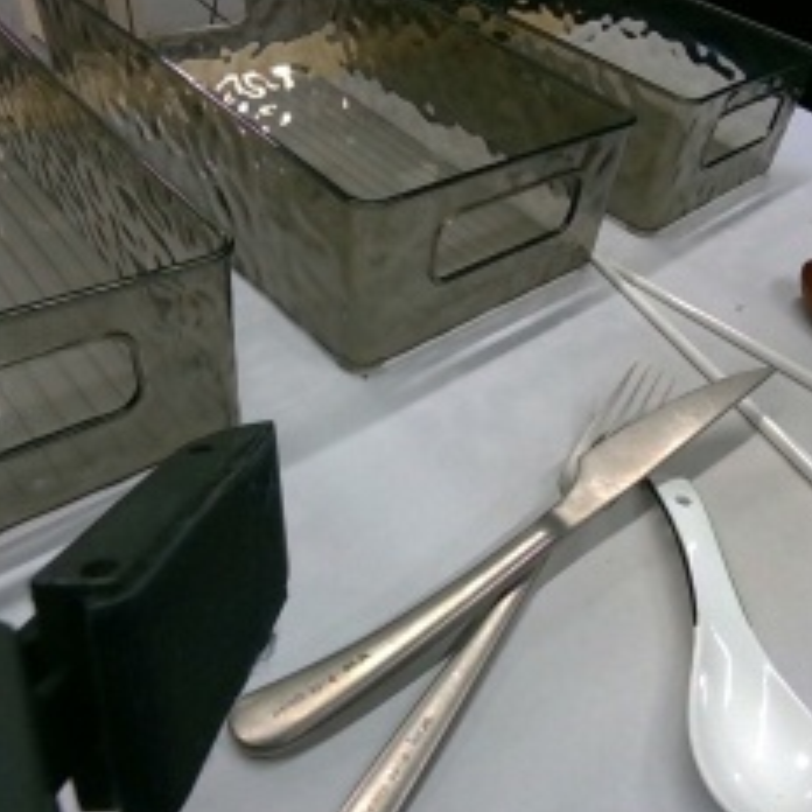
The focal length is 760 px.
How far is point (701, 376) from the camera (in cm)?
33.5
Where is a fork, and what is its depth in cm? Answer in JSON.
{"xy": [411, 740], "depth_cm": 20.2}
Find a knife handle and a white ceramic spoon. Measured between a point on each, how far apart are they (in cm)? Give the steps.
Knife handle: at (292, 705), depth ~ 20.2 cm
White ceramic spoon: at (771, 764), depth ~ 20.1 cm
Difference across the image ~ 12.9 cm
Depth difference = 20.2 - 20.1 = 0.1 cm
Distance = sqrt(difference across the image**2 + depth difference**2) = sqrt(12.9**2 + 0.1**2) = 12.9 cm
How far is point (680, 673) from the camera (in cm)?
23.3
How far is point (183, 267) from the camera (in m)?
0.209
